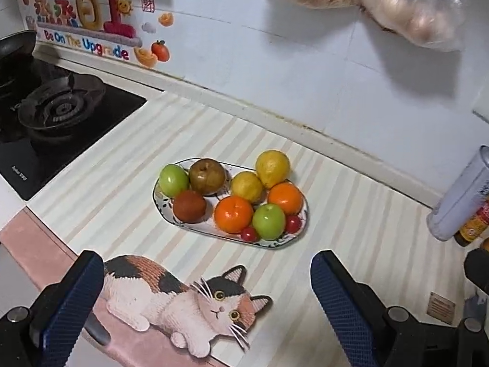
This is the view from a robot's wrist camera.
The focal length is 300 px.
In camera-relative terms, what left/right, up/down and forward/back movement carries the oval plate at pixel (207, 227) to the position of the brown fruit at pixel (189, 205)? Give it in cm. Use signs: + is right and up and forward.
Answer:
(-3.0, 3.9, -2.0)
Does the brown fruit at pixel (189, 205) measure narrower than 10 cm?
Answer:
Yes
